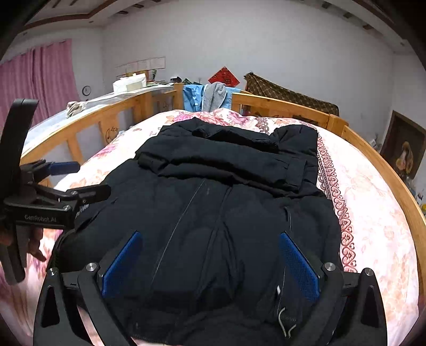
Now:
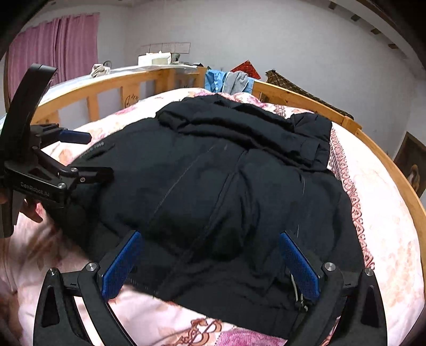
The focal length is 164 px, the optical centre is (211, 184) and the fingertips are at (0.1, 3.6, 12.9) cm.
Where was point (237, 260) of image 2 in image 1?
[231, 308]
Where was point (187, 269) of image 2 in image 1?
[187, 321]
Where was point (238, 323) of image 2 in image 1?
out of view
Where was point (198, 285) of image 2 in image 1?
[200, 329]
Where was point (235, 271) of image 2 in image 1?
[230, 316]
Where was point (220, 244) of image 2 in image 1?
[212, 299]
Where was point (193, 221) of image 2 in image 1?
[184, 290]
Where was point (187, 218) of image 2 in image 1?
[178, 289]
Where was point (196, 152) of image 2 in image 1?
[179, 209]
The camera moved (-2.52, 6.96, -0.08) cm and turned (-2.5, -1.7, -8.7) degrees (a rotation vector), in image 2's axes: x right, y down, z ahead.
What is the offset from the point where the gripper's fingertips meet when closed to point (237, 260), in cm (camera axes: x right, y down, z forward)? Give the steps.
Same point in image 1: (231, 308)
Lens distortion: too large to triangulate
Estimated depth ~ 18.5 cm
Right of the camera ~ 3.2 cm
Down from the camera ~ 9.3 cm
Offset = (right, down, depth) - fingertips = (3.2, 9.3, 18.5) - (0.1, 3.6, 12.9) = (3.1, 5.7, 5.6) cm
Between the fingers? no
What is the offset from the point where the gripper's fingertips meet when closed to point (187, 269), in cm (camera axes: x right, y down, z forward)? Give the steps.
Same point in image 1: (187, 321)
Lens distortion: too large to triangulate
Estimated depth ~ 16.4 cm
Right of the camera ~ -2.6 cm
Down from the camera ~ 9.5 cm
Offset = (right, down, depth) - fingertips = (-2.6, 9.5, 16.4) - (0.1, 3.6, 12.9) = (-2.7, 5.9, 3.5) cm
Between the fingers? no
